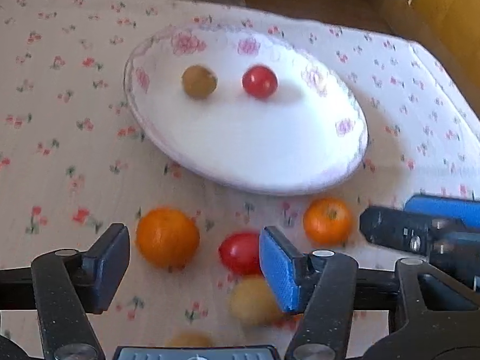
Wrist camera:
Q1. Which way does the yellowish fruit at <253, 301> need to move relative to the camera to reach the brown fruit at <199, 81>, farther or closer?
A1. Farther.

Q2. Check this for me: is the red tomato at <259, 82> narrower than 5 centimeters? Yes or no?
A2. Yes.

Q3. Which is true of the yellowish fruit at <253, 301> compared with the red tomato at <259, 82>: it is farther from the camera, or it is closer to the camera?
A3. Closer.

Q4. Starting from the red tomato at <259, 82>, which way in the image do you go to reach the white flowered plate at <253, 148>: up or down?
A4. Down.

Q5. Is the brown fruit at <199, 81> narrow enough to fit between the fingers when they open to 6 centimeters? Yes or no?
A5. Yes.

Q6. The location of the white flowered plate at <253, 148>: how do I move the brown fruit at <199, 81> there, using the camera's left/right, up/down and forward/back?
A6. 3.9 centimeters to the right, 5.2 centimeters down, 1.8 centimeters back.

